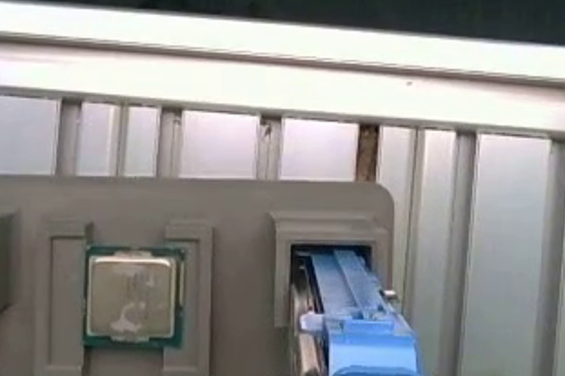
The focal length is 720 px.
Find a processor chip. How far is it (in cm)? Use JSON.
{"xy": [133, 284], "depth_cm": 26.3}
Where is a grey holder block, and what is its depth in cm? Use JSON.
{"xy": [186, 362], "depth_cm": 26.7}
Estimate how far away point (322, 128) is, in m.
0.288
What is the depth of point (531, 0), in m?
1.117
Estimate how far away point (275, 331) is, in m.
0.276
